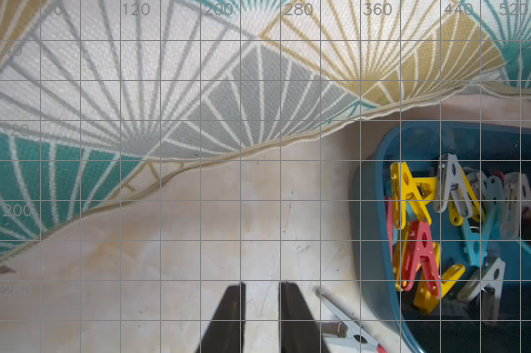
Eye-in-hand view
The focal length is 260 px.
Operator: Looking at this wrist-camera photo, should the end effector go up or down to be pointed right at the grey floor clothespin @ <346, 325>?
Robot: down
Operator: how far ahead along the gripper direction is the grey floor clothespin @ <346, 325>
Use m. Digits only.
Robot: 0.063
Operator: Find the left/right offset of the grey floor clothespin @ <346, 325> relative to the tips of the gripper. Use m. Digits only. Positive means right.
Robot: 0.069
